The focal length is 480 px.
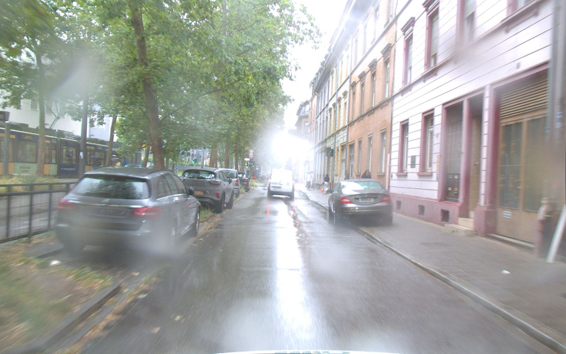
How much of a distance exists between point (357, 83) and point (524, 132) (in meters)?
20.3

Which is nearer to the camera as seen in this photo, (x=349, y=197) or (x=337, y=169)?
(x=349, y=197)

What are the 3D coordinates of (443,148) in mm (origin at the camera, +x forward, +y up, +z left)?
(14425, 737, -4723)

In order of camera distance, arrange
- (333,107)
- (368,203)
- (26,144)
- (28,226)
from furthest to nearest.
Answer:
(333,107) → (368,203) → (28,226) → (26,144)

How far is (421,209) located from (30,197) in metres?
12.4

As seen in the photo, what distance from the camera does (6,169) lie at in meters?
21.7

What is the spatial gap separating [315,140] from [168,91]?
43306 mm

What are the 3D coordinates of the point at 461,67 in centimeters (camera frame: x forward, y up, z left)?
(1331, 285, -487)

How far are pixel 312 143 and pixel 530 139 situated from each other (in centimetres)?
5195

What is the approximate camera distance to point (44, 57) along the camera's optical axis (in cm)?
646

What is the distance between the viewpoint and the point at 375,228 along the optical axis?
13.9 m

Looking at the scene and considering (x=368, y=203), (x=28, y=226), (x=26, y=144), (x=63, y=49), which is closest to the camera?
(x=63, y=49)

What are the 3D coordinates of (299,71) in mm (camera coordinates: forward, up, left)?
(15345, 3153, -383)

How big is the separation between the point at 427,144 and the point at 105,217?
11949 mm

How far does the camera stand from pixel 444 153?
14.4m

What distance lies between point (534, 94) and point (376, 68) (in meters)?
15.3

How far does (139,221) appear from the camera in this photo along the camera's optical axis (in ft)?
23.8

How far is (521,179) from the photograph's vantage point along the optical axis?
10133 millimetres

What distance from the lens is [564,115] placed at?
328 inches

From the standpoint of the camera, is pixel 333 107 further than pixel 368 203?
Yes

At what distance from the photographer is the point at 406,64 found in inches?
756

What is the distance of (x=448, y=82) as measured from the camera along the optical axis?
1422 centimetres

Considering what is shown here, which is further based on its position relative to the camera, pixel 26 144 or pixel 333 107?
pixel 333 107
